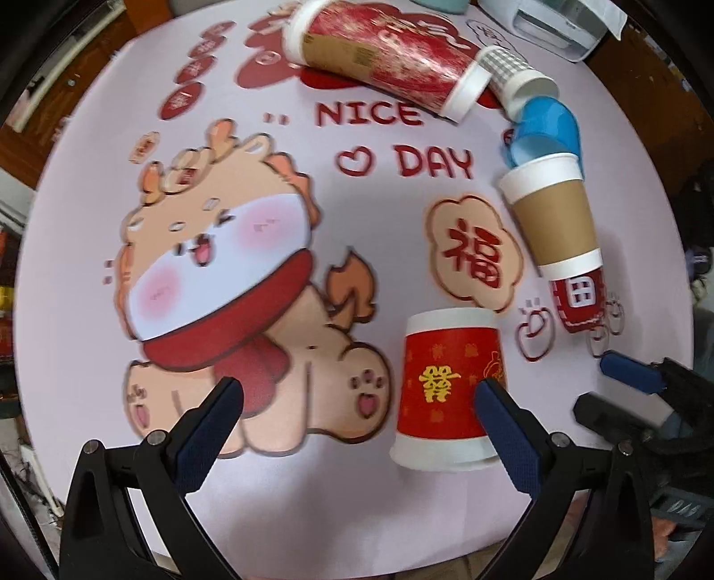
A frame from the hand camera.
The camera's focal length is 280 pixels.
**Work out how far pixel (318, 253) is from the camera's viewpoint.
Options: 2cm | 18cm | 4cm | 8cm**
18cm

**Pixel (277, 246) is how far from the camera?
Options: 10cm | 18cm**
18cm

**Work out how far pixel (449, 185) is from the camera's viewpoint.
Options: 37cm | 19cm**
19cm

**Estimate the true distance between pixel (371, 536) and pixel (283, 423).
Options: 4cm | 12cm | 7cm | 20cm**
12cm

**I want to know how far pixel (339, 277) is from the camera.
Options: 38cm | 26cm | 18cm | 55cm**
18cm

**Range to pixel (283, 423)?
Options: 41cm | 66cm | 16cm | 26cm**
16cm

